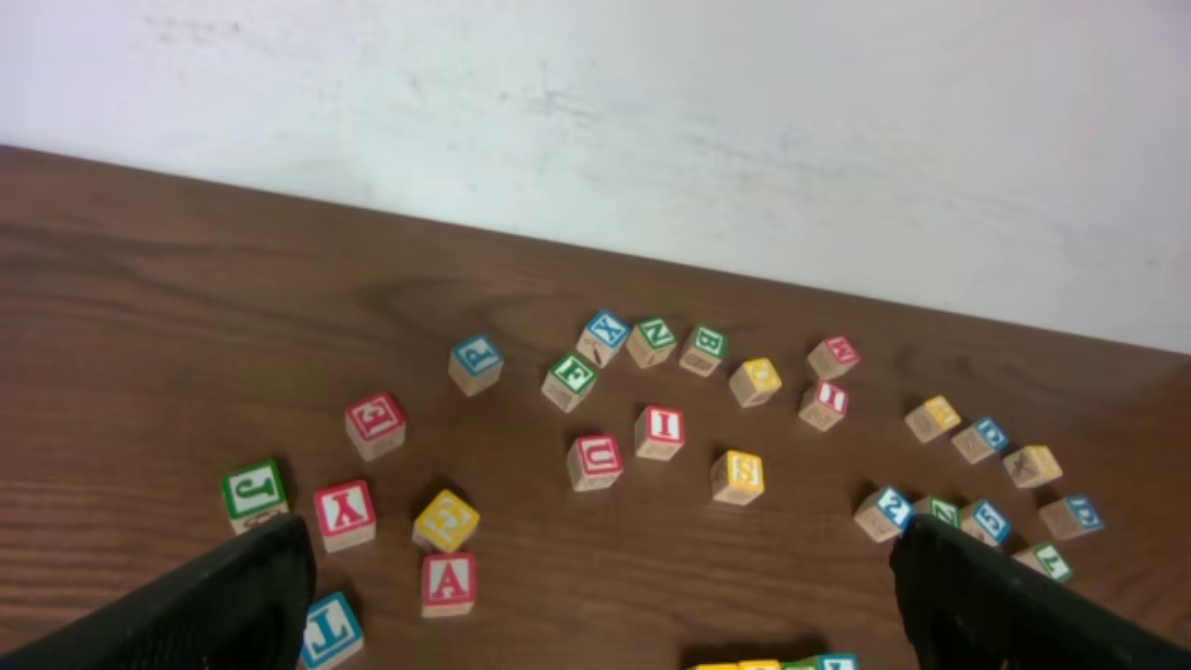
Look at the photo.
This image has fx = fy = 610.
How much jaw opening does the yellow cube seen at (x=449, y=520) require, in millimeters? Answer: Best guess: 35 mm.
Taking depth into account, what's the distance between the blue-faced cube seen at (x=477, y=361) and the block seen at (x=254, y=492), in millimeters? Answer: approx 167 mm
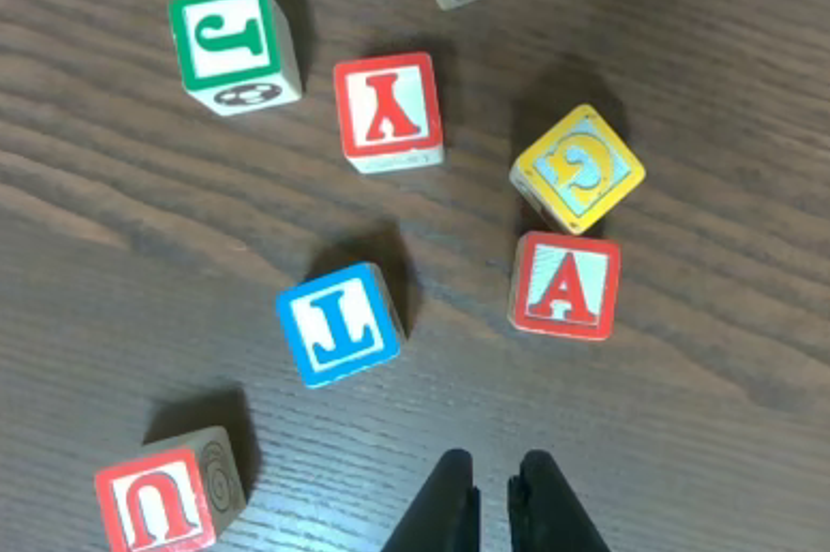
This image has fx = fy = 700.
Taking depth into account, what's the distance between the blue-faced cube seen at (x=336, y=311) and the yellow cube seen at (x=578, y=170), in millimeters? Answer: approx 85 mm
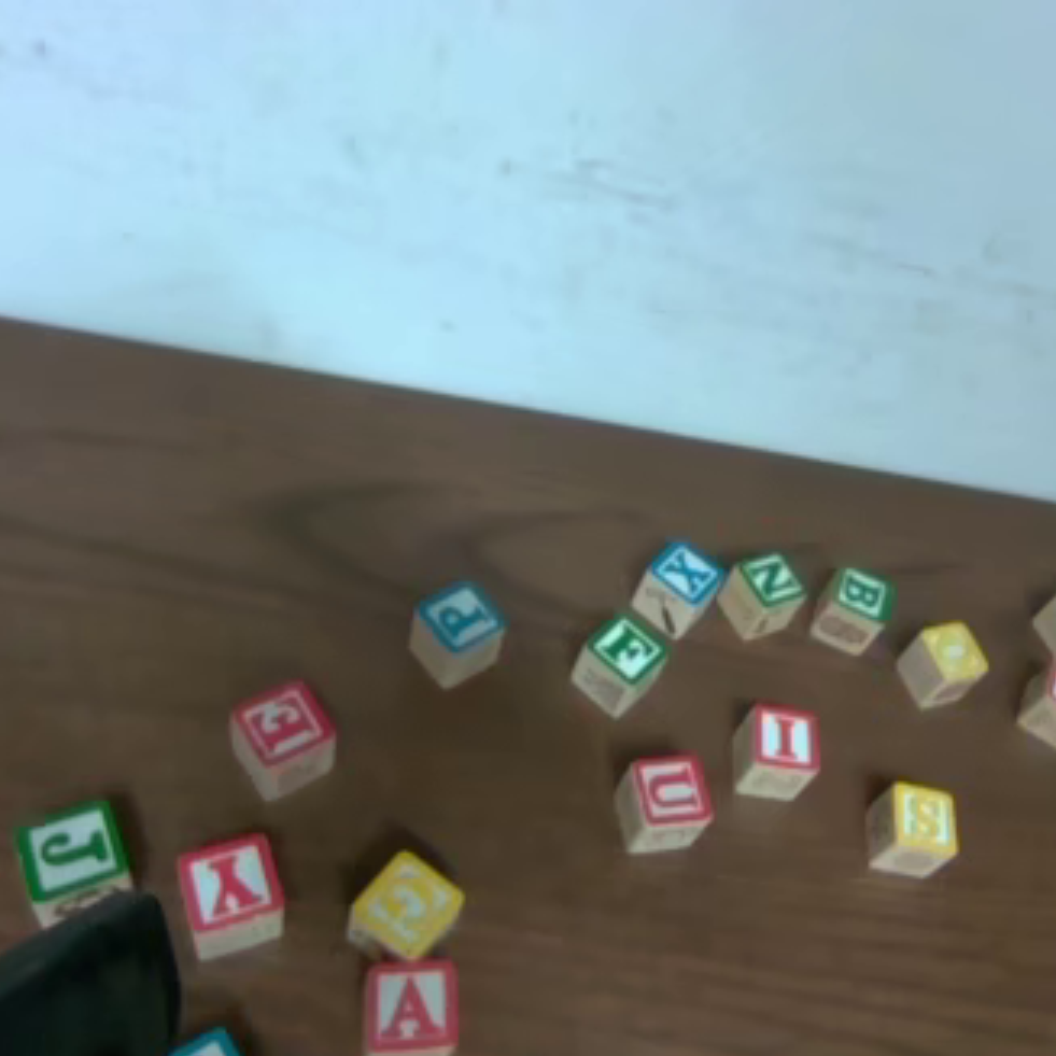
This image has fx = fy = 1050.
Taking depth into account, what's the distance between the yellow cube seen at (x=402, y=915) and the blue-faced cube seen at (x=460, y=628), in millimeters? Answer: approx 126 mm
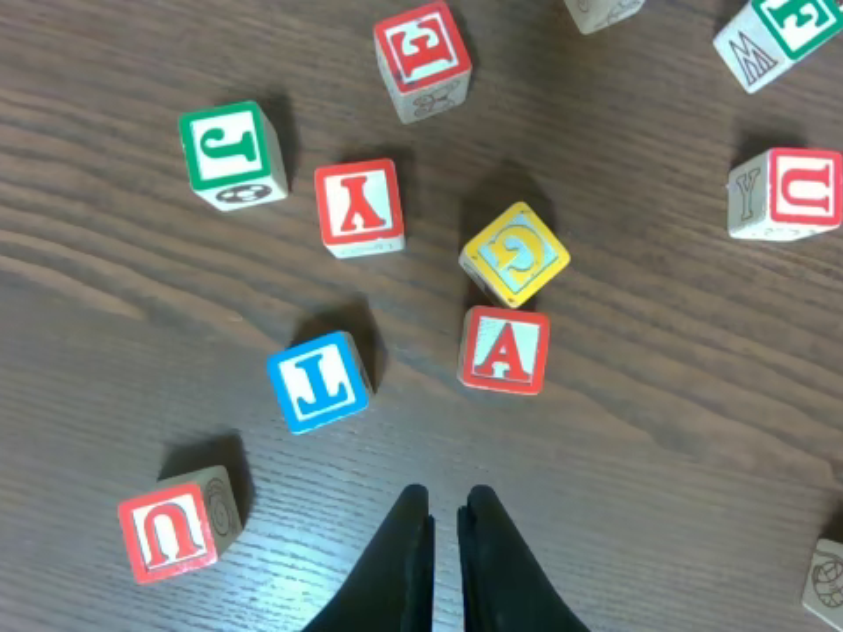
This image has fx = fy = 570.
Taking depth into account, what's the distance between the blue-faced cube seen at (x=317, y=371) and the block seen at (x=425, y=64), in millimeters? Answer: approx 122 mm
